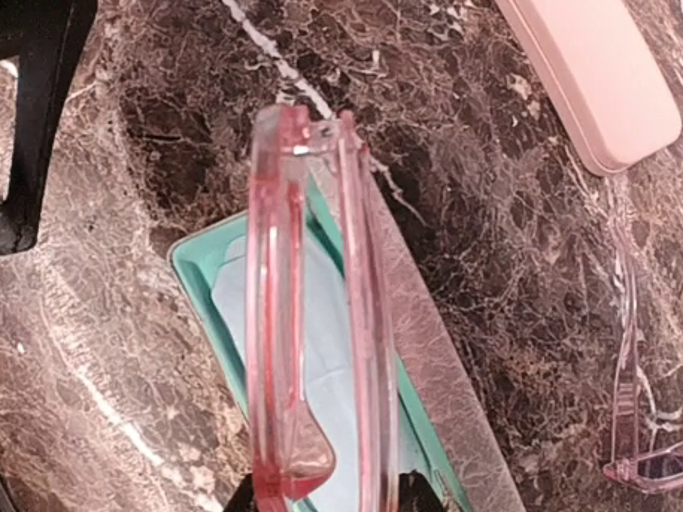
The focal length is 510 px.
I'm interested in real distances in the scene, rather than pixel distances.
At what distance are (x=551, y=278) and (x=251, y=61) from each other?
0.188 meters

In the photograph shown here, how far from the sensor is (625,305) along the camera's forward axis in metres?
0.260

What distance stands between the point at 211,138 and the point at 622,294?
23.5 centimetres

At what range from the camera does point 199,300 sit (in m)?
0.211

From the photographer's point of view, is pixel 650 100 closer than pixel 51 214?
No

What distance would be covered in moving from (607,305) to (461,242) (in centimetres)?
9.6

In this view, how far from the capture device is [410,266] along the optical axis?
0.152 metres

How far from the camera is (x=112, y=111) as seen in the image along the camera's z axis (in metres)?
0.221

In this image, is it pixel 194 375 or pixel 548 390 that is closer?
pixel 194 375

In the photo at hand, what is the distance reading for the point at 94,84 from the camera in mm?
221

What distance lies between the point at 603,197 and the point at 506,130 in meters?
0.070

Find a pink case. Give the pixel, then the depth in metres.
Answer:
(570, 33), 0.236 metres

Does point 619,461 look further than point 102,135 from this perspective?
Yes

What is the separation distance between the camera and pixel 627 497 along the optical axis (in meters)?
0.251

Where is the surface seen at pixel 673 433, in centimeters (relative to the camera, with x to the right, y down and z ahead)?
(20.7, 11.2, 26.1)

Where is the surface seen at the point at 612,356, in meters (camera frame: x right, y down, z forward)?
(0.151, 0.057, 0.256)

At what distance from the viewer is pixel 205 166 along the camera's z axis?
0.227 m

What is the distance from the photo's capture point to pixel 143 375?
0.703ft
